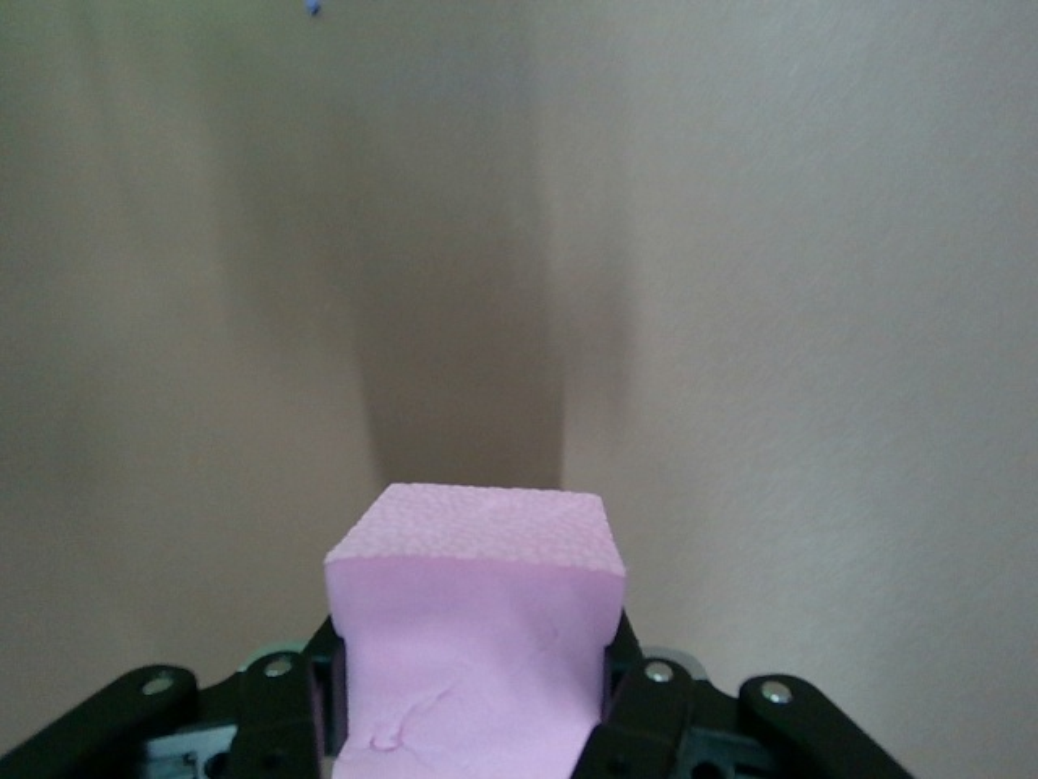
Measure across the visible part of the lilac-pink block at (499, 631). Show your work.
Actual span ≈ 5.4 cm
Opposite edges: (338, 631), (613, 631)
Span in the image = 613 − 338 = 275 px
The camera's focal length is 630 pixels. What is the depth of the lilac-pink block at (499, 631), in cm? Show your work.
Depth = focal length × actual span / span in the image = 630 × 5.4 / 275 = 12.4 cm
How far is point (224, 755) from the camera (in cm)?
10.0
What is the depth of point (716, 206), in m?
0.204
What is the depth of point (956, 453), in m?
0.202
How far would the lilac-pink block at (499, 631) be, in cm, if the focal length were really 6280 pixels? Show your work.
Depth = focal length × actual span / span in the image = 6280 × 5.4 / 275 = 123.3 cm
